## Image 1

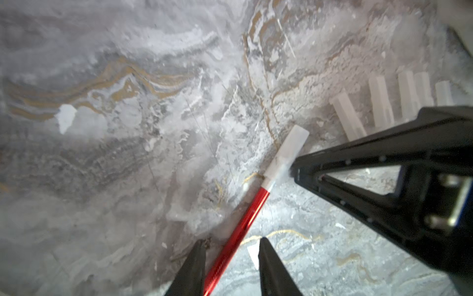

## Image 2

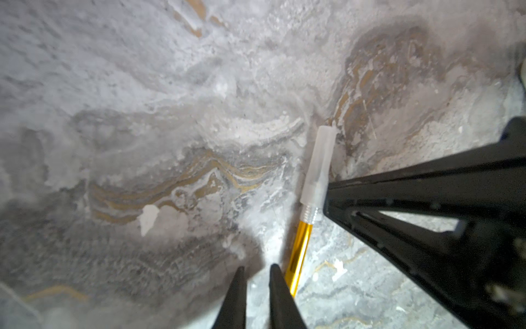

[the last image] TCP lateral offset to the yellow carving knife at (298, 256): Right by 2.3 cm.
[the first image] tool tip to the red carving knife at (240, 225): 1.6 cm.
